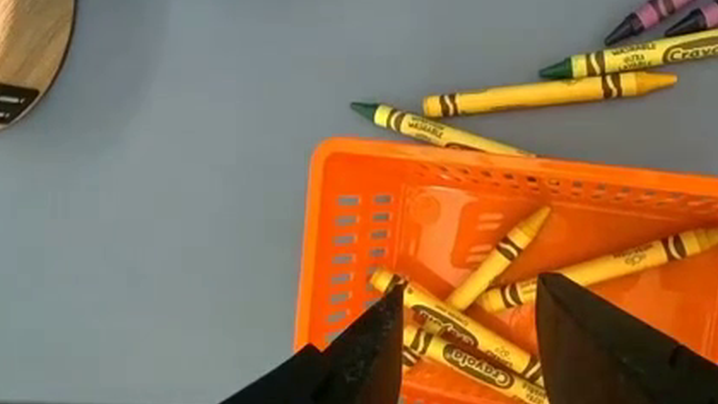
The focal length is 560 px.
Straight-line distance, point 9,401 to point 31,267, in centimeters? 7.9 centimeters
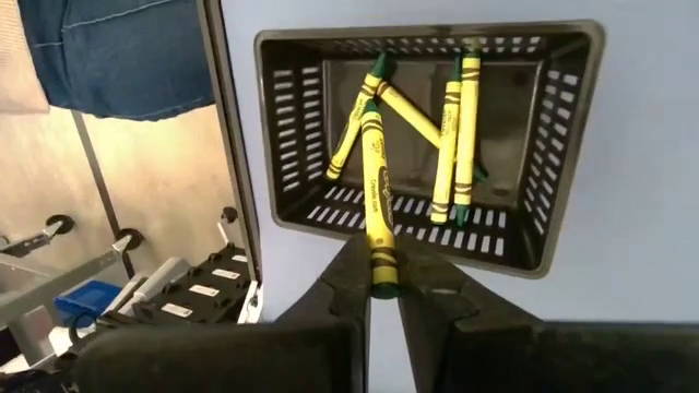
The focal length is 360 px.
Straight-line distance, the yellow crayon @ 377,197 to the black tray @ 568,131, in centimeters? 9.0 centimeters
